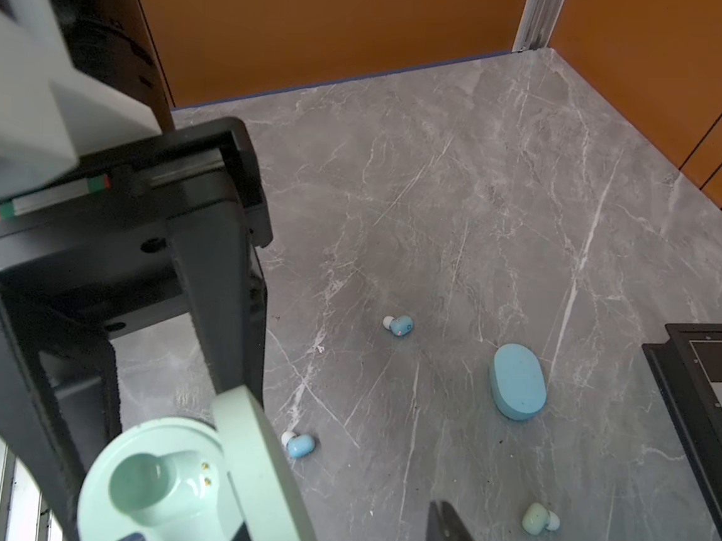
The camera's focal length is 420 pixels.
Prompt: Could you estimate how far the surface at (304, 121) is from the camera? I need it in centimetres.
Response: 59.1

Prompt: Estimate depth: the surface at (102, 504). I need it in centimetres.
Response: 9.6

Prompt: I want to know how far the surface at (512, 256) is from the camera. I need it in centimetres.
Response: 46.8

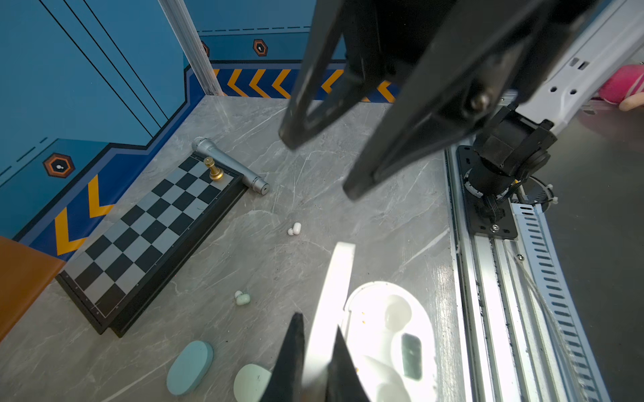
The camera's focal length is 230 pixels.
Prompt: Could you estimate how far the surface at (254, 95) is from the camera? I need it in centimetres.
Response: 78.0

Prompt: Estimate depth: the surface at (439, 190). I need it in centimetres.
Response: 44.0

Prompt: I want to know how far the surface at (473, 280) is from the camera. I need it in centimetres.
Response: 34.6

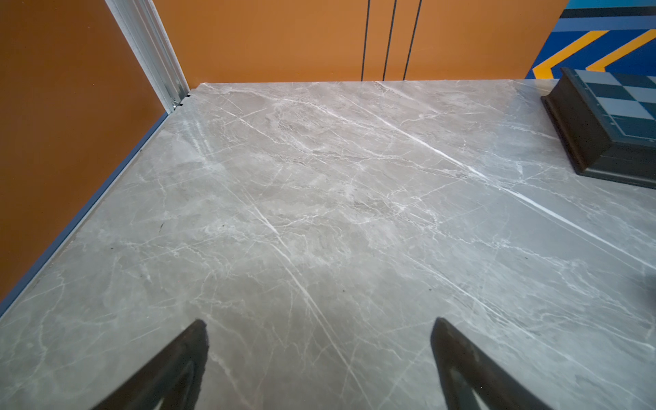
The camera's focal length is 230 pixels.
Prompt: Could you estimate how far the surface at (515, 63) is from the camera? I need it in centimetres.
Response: 37.7

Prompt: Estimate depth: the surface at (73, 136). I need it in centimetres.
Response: 27.3

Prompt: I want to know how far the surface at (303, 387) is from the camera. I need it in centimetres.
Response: 13.6

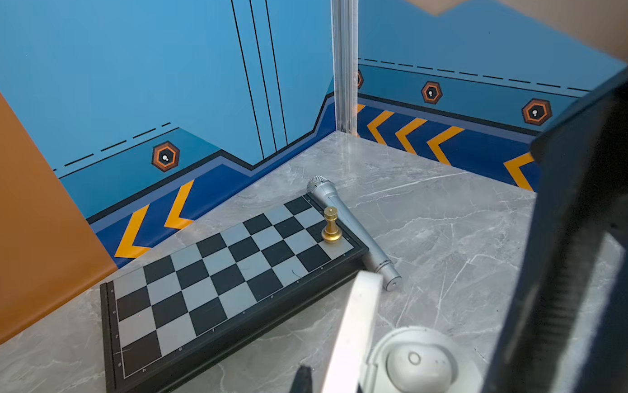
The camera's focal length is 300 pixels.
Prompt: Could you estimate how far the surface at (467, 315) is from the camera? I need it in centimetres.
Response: 35.8

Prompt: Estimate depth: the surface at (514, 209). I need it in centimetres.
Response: 49.6

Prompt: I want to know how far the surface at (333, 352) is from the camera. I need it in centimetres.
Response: 7.6

